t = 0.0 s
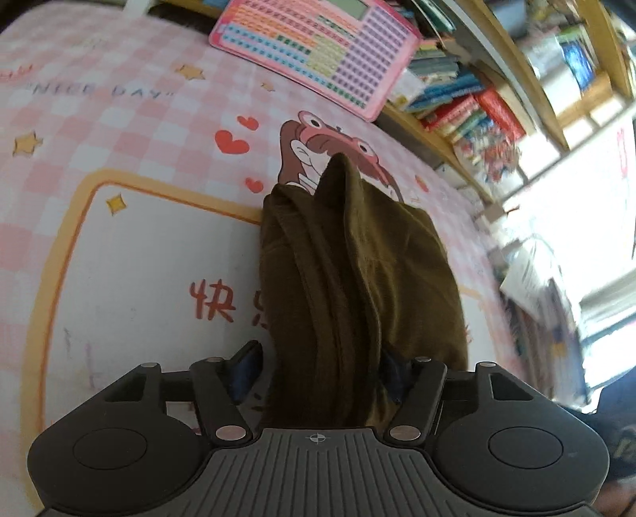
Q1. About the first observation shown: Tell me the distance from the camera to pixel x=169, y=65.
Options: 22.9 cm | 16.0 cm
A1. 22.9 cm

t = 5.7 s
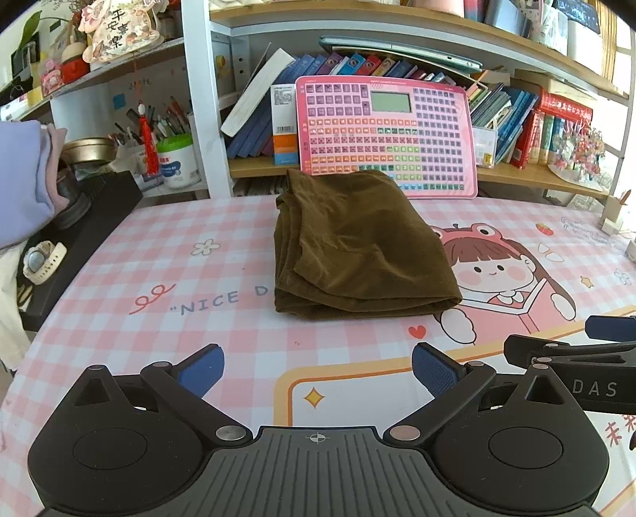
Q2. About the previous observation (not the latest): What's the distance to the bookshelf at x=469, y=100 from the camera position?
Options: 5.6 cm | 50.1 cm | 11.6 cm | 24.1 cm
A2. 50.1 cm

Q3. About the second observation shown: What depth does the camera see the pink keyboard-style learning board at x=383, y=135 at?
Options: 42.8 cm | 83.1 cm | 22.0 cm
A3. 42.8 cm

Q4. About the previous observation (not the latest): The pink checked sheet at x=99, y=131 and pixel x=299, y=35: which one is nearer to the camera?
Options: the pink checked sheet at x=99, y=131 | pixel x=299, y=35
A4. the pink checked sheet at x=99, y=131

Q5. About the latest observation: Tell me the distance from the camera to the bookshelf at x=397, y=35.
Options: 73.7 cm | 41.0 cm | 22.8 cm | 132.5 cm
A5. 41.0 cm

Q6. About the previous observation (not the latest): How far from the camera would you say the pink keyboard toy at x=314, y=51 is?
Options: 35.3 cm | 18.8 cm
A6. 35.3 cm

